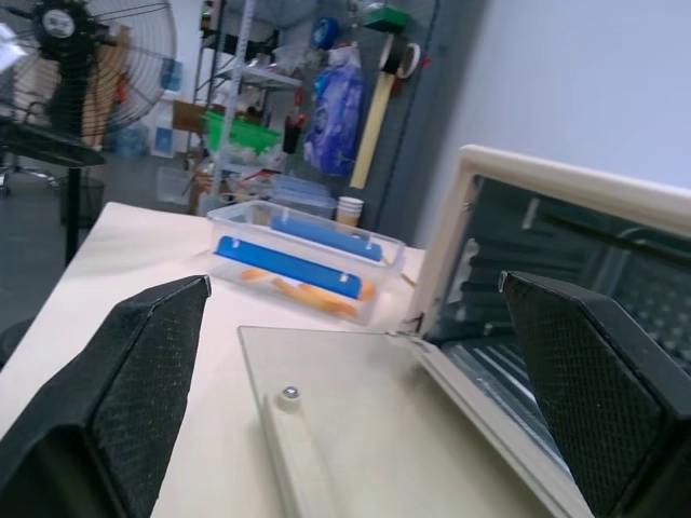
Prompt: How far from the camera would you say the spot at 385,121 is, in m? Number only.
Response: 1.077

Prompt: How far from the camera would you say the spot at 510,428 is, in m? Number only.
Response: 0.254

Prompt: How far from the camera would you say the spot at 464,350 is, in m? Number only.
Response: 0.341

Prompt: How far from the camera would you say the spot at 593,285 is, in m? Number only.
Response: 0.412

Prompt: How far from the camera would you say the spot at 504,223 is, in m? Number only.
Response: 0.343

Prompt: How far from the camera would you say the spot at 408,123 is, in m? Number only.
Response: 1.016

